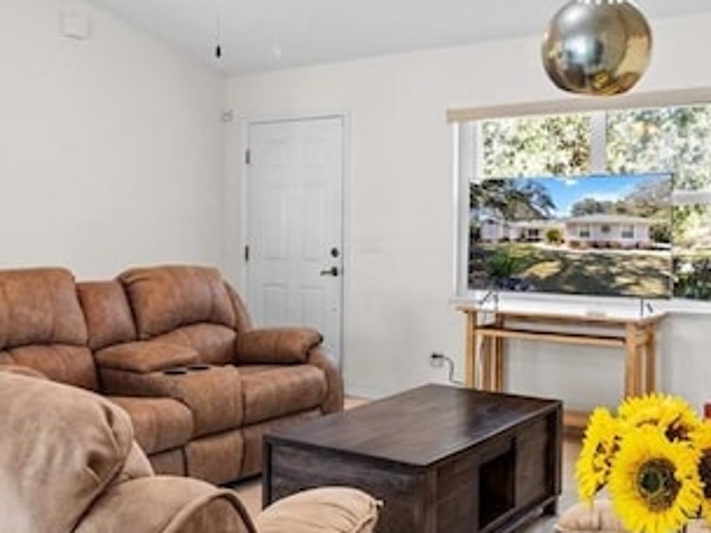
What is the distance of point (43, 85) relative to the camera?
17.6ft

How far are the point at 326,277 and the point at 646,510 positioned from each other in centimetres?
499

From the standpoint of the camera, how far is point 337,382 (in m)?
4.38

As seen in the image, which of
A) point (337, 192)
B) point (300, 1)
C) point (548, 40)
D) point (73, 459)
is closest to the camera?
point (73, 459)

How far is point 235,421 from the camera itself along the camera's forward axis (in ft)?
12.4

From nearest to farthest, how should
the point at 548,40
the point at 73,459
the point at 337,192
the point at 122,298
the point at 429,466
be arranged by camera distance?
the point at 73,459
the point at 548,40
the point at 429,466
the point at 122,298
the point at 337,192

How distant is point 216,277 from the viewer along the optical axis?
15.6ft

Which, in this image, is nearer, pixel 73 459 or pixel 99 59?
pixel 73 459

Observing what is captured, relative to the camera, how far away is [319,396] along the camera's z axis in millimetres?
4241

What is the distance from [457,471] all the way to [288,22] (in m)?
3.60

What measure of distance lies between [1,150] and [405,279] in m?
2.74

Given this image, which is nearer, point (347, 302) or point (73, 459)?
point (73, 459)

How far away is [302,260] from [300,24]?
174cm

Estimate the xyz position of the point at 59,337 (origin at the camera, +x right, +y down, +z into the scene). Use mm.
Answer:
(-1371, 329, 3839)

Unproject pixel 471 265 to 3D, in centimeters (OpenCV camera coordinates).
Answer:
(76, -1, 543)

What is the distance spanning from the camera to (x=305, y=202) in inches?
242

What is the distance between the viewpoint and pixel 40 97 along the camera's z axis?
535cm

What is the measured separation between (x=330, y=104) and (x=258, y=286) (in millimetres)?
1544

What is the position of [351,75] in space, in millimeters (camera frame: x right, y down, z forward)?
(-26, -1365, 5888)

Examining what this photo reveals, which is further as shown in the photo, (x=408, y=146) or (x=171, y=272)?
(x=408, y=146)

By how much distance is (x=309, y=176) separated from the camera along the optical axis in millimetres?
6120

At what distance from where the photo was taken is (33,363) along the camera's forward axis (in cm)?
361

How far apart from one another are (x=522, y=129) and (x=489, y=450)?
9.40ft
